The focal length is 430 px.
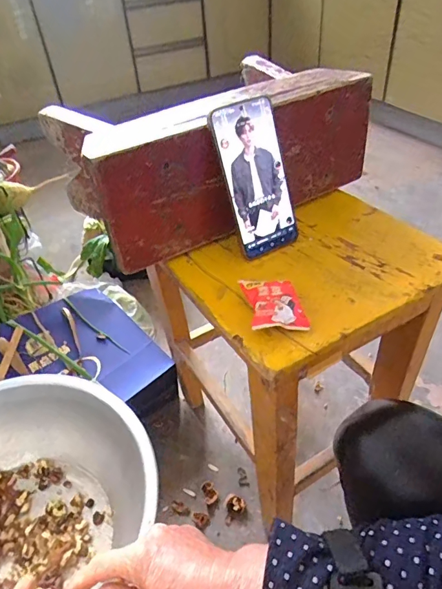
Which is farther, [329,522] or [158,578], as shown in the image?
[329,522]

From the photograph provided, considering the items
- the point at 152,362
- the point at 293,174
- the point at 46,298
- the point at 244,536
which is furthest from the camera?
the point at 46,298

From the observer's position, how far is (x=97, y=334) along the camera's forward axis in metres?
0.88

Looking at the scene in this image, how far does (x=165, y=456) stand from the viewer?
83.5 centimetres

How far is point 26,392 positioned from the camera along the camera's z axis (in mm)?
603

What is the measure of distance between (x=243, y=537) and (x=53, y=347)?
0.48m

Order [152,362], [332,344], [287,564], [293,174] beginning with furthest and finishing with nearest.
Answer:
[152,362]
[293,174]
[332,344]
[287,564]

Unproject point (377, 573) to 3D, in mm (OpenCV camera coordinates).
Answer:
(109, 194, 298)

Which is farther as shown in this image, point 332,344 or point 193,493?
point 193,493

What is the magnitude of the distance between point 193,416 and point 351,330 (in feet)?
1.94

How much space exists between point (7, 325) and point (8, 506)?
1.155 ft

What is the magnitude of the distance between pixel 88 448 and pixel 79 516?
8.8 cm

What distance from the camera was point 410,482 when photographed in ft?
1.30

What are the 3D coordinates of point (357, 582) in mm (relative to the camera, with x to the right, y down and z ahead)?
(95, 200, 296)

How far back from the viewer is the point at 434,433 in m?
0.40

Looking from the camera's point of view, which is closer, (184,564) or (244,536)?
(184,564)

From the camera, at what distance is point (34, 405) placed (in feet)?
2.00

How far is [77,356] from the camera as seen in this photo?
0.85 m

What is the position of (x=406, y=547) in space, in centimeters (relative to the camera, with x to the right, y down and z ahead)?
(13.4, 18.3, 31.0)

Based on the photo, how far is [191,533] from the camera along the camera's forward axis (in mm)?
354

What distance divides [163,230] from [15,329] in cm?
47.1

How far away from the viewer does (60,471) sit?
61.1 cm

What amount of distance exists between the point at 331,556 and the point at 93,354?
649 mm
